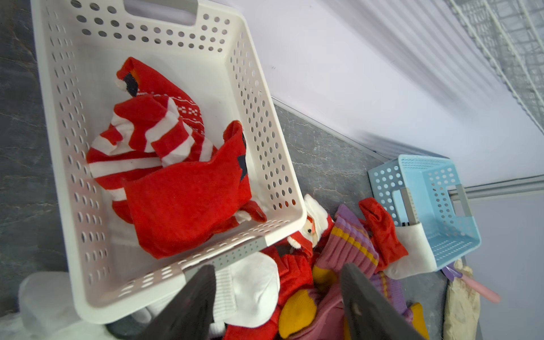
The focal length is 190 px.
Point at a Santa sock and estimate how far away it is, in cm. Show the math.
Position in the image: (378, 223)
Edge pixels: (372, 197), (392, 262)
Apparent size = sqrt((392 - 372)^2 + (262 - 197)^2) = 68 px
Actual size ≈ 11.6 cm
Distance = focal length * actual size / apparent size = 190 * 11.6 / 68 = 32.4 cm
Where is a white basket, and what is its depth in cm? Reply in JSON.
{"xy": [78, 114], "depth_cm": 19.0}
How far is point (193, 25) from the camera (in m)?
0.26
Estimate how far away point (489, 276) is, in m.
0.58
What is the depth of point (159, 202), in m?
0.17
